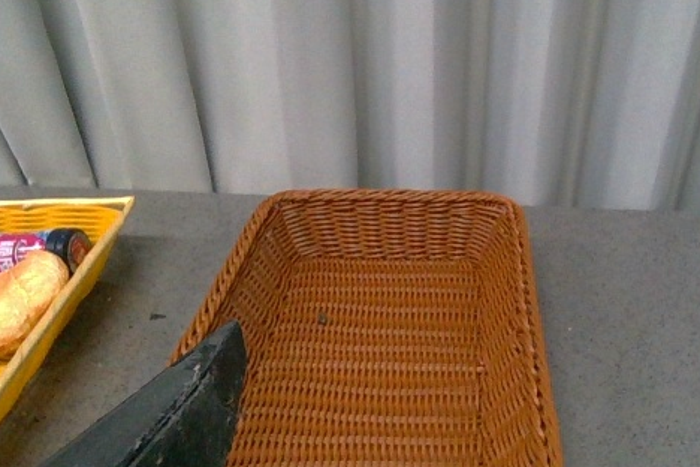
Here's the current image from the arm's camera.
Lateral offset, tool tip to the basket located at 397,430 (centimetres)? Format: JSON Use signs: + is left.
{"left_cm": 3.1}
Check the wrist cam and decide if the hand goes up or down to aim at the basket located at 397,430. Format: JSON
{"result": "down"}
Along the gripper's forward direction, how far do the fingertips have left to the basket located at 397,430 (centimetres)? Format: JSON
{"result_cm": 19.4}
